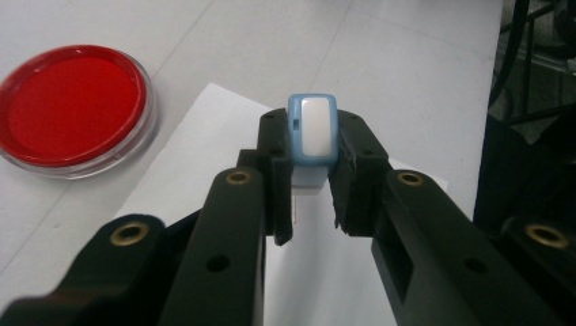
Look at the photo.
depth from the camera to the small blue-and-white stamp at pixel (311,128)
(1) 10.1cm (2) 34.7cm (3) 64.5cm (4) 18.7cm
(1) 10.1cm
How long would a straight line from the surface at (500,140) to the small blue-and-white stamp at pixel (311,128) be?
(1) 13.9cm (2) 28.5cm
(2) 28.5cm
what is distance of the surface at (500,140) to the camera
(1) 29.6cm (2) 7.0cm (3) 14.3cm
(1) 29.6cm
